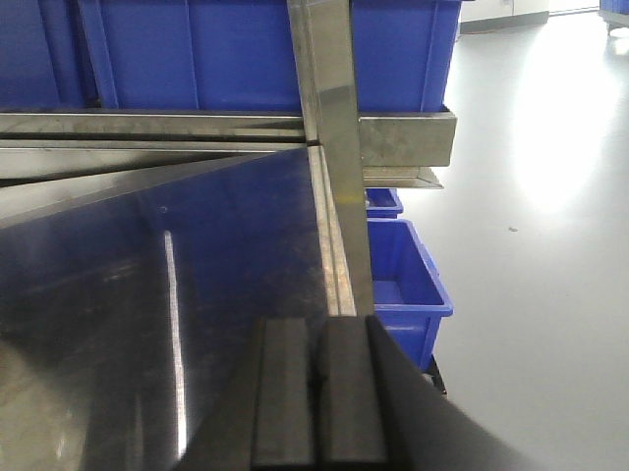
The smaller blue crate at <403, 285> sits 156.0 cm from the camera.
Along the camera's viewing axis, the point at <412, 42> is 55.8 cm out.
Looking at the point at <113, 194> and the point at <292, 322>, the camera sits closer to the point at <292, 322>.
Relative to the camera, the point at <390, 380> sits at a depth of 8.9 cm.
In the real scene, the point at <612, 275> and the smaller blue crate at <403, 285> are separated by 69.2 cm, point to point.
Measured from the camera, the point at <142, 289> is 34.5 cm away.
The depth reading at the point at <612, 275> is 161.1 cm.
